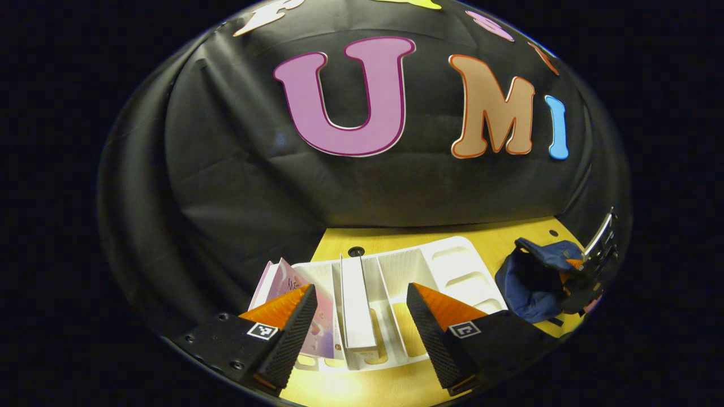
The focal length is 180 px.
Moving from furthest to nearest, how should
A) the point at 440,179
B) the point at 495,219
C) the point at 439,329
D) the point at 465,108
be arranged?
the point at 495,219, the point at 440,179, the point at 465,108, the point at 439,329

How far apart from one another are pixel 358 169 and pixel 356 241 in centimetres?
30.0

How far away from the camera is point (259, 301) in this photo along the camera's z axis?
15.4cm

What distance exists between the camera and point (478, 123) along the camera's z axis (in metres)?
0.316

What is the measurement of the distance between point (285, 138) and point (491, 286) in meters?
0.577

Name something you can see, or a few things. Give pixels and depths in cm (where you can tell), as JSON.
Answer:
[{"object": "blue schoolbag", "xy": [531, 280]}, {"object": "pink book", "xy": [293, 284], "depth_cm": 23.4}, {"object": "white book", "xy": [357, 302], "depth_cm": 17.8}, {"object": "white bookshelf", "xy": [452, 271], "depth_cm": 26.0}]

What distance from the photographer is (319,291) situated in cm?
32.2

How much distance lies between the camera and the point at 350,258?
0.821ft

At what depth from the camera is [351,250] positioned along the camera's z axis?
0.580 meters

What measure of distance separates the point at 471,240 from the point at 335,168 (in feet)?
1.748

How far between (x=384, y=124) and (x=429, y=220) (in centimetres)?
38.3

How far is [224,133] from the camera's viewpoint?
0.355 m

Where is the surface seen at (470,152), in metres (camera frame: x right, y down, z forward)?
(0.264, -0.151, 0.373)

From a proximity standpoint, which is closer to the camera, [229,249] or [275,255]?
[229,249]

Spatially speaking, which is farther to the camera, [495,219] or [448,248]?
[495,219]

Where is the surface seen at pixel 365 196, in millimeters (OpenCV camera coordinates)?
(7, -30, 521)

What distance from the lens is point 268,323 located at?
7.4 centimetres

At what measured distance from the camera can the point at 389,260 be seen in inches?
12.16
